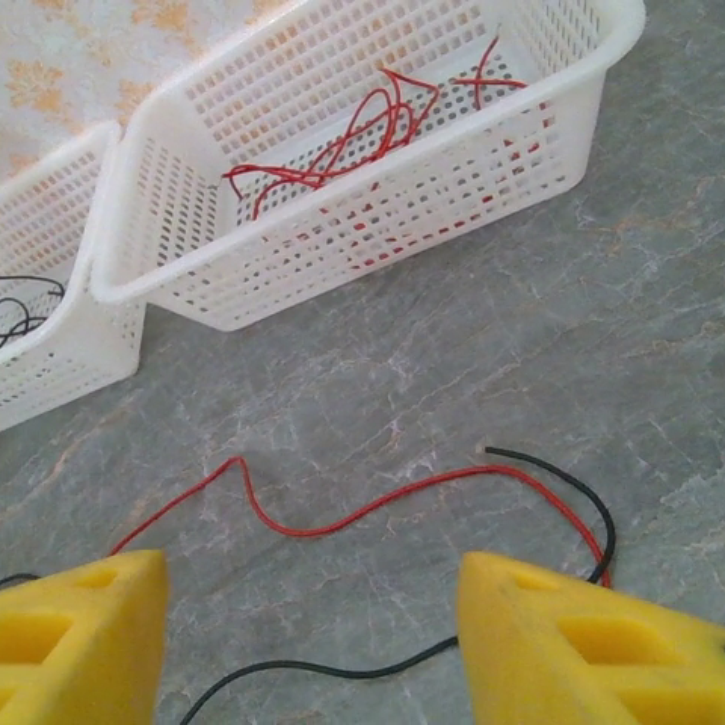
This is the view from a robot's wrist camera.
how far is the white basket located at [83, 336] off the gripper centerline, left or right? 16.6 cm to the left, approximately.
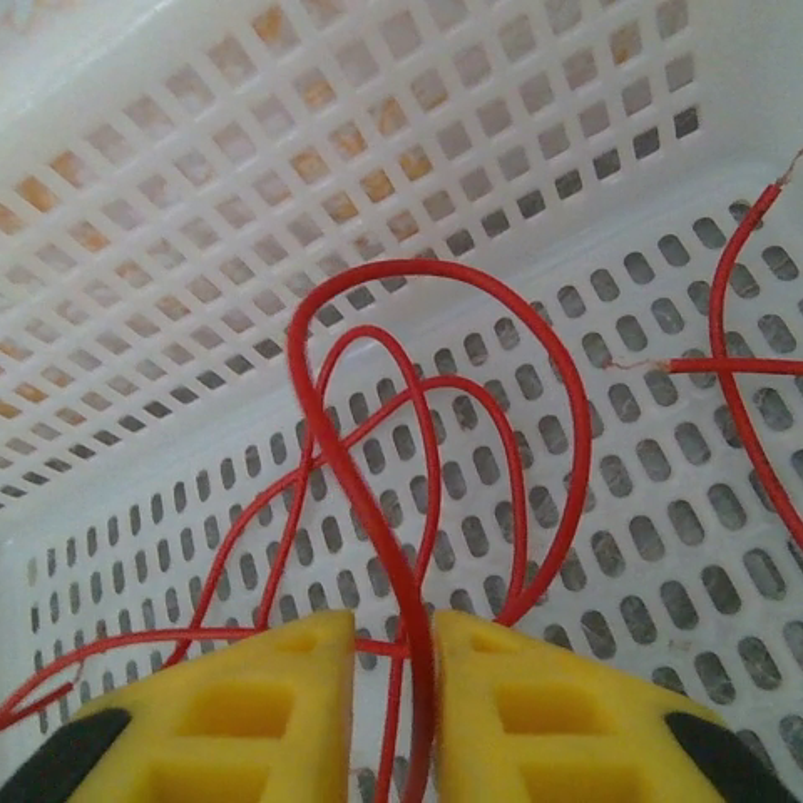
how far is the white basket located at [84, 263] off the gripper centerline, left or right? 7.6 cm to the left, approximately.
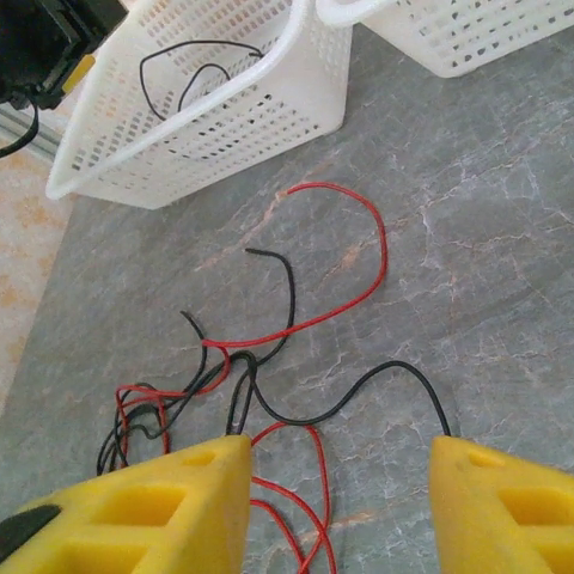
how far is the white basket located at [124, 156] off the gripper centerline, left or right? 17.7 cm to the left, approximately.
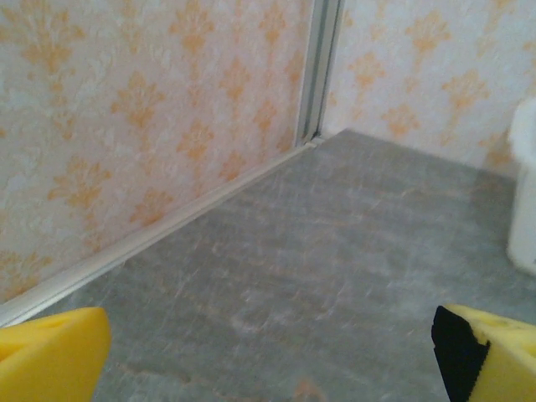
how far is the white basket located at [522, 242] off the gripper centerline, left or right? 21.4 cm to the right, approximately.
